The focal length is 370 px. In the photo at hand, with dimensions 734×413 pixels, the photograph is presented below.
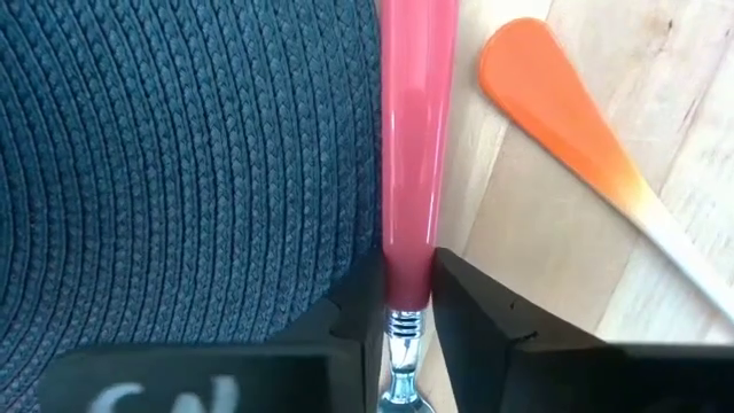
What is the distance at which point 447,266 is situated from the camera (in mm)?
86

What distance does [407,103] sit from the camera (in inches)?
3.27

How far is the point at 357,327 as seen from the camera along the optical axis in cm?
6.3

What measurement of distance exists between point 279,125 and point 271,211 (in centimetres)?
2.5

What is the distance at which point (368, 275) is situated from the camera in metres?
0.082

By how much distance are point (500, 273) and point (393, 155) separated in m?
0.054

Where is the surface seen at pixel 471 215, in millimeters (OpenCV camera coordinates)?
(31, 3, 108)

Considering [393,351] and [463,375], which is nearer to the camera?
[463,375]

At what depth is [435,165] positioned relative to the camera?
8.7cm

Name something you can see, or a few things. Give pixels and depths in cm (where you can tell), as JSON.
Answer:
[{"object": "pink handle", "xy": [407, 138], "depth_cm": 8.5}, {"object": "orange handle", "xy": [562, 115]}]

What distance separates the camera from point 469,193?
0.352ft

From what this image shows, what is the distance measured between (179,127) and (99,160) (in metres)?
0.025

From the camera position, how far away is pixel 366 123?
102 mm

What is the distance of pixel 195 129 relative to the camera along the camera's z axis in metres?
0.101

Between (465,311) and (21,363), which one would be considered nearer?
(465,311)

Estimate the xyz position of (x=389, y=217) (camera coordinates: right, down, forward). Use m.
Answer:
(0.006, 0.003, 0.091)

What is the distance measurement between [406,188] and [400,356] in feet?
0.156
